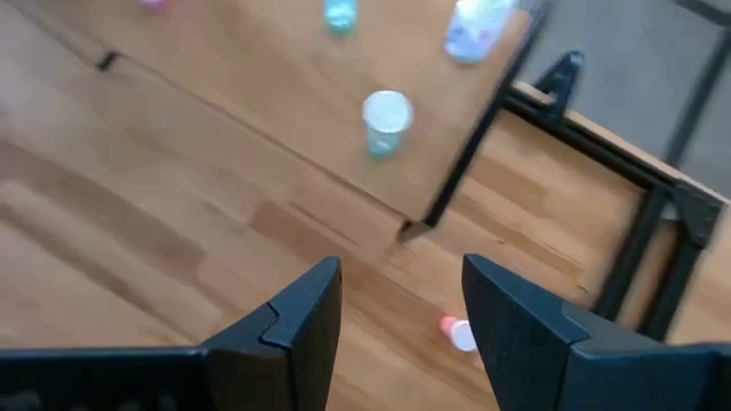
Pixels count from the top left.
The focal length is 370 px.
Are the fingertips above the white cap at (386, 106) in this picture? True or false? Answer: False.
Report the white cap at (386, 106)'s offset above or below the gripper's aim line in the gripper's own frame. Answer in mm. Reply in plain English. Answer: The gripper's vertical error to the white cap at (386, 106), expressed in its own frame, is 34 mm up.
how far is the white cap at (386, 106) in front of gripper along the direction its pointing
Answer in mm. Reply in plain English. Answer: The forward distance from the fingertips along the gripper's pointing direction to the white cap at (386, 106) is 129 mm.
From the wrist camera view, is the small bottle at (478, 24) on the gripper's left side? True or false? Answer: false
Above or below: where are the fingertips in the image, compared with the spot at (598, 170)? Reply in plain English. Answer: The fingertips appear below the spot at (598, 170) in the image.
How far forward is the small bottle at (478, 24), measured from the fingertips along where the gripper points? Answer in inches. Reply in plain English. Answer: The along-axis distance from the fingertips to the small bottle at (478, 24) works out to 6.9 in.
